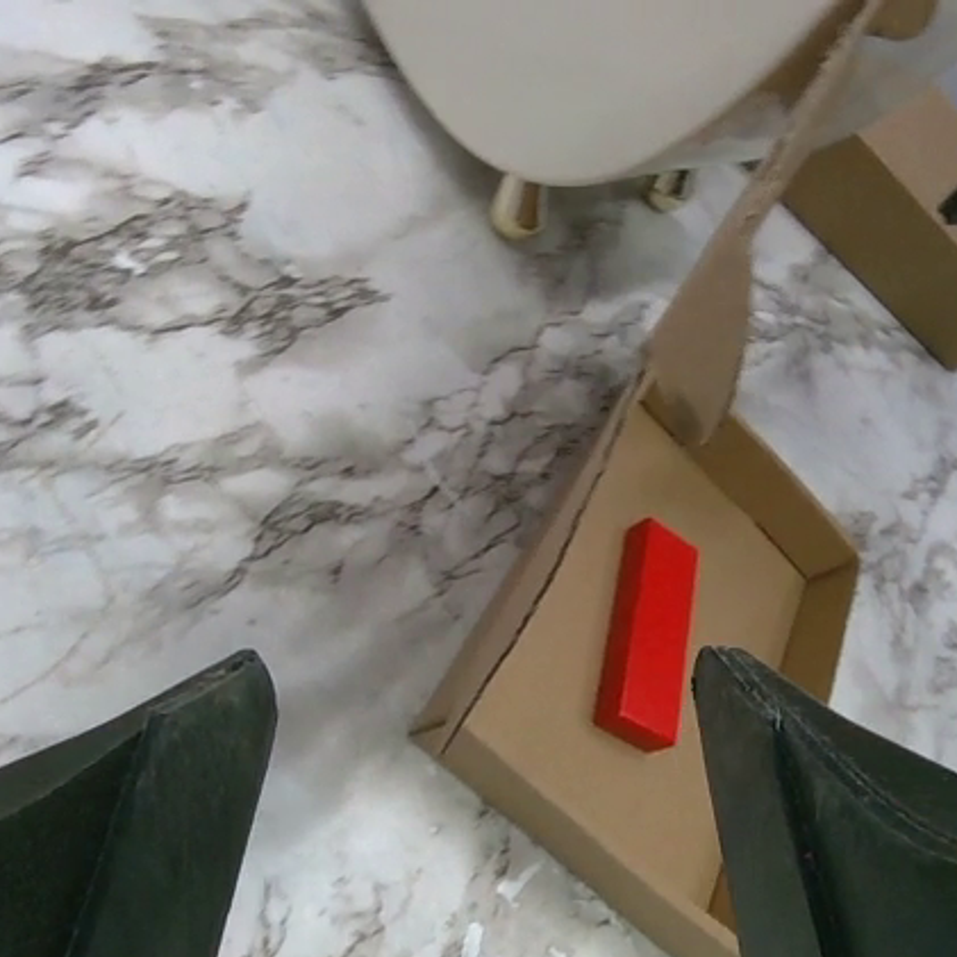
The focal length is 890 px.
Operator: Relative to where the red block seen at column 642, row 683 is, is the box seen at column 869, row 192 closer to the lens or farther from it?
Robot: farther
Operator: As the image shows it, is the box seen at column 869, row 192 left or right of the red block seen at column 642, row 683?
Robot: right
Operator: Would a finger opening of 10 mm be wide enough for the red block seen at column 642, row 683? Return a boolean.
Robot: false
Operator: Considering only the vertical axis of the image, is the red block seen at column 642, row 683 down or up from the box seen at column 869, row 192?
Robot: down
